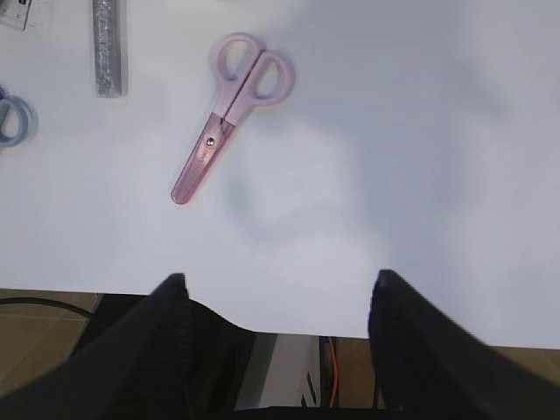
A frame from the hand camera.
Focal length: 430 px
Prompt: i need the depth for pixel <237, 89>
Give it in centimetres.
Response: 28.2 cm

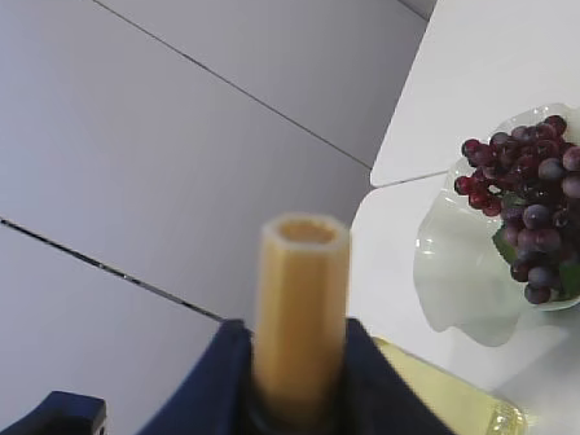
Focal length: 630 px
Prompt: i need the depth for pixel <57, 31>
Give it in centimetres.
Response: 109.9 cm

